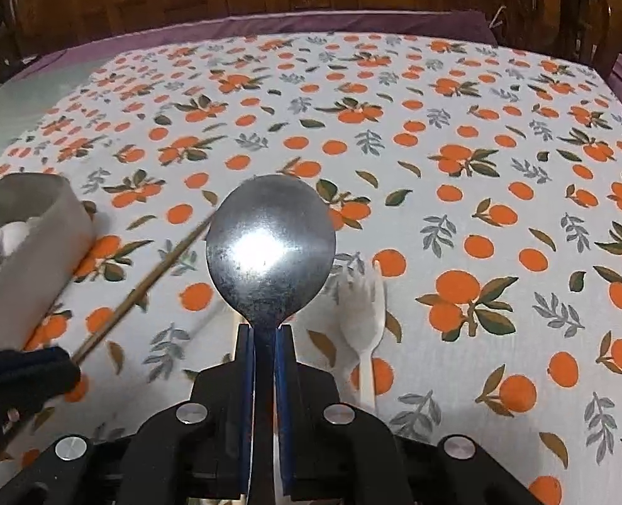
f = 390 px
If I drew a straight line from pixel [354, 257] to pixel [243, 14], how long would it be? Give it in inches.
46.9
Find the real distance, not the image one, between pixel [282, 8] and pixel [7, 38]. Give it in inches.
57.6
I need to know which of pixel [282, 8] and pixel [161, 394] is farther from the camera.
pixel [282, 8]
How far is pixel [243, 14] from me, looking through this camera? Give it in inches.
43.2
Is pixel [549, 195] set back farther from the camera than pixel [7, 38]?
no
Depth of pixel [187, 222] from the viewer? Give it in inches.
10.8
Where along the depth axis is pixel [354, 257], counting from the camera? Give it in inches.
9.4
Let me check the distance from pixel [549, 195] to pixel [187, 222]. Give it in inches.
11.1
